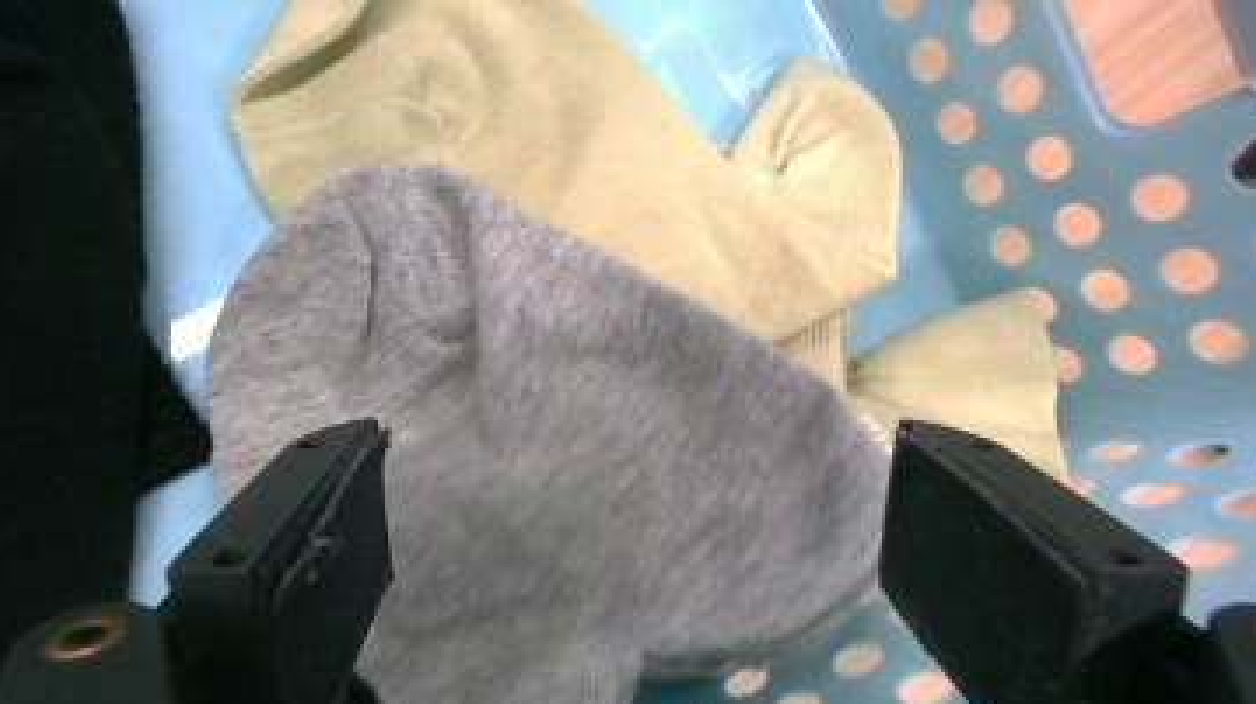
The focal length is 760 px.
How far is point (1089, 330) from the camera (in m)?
0.161
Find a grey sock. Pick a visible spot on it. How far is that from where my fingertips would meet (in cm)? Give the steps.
Where the fingertips would meet: at (628, 471), depth ≈ 11.4 cm
Grey sock: at (638, 474), depth ≈ 10.8 cm
Forward = object depth - fingertip depth = 10.8 - 11.4 = -0.6 cm
Right of the fingertips ≈ 0.1 cm
Down from the fingertips ≈ 0.0 cm
Straight-line distance = √(forward² + right² + down²) = √((-0.6)² + 0.1² + 0.0²) = 0.6 cm
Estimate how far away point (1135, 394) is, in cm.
15.9
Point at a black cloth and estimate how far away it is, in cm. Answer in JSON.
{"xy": [8, 418], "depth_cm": 11.6}
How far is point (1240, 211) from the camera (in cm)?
13.2
